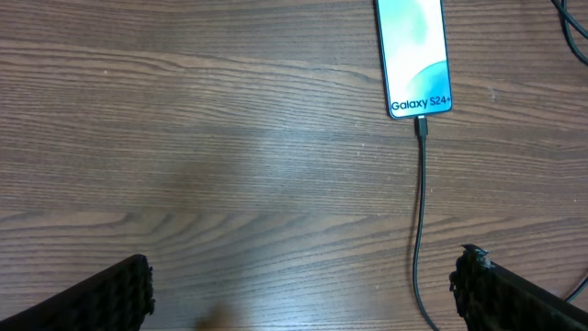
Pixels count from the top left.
**Compute the depth of the phone at pixel <415, 55> in camera coordinates. Answer in a sentence.**
Measured from the camera, the phone at pixel <415, 55> is 0.327 metres away.

**What's the depth of the spot at <566, 295> in this frame? Answer in a sentence.**
Looking through the camera, the spot at <566, 295> is about 0.376 metres away.

**Estimate the camera's range to the spot at <236, 185>. Answer in a sentence.**
By my estimate, the spot at <236, 185> is 0.316 metres from the camera.

**Length of the straight line joining the phone at pixel <415, 55> and the spot at <182, 233>? Answer in a sentence.**
The actual distance between the phone at pixel <415, 55> and the spot at <182, 233> is close to 0.317 metres.

**At what distance from the camera does the spot at <182, 233> appear? Answer in a sentence.**
The spot at <182, 233> lies at roughly 0.311 metres from the camera.

**Let me know the depth of the spot at <287, 17>. Tell me briefly.**
The spot at <287, 17> sits 0.315 metres from the camera.

**The spot at <379, 179> is how far from the camera? Tell me briefly.**
The spot at <379, 179> sits 0.336 metres from the camera.

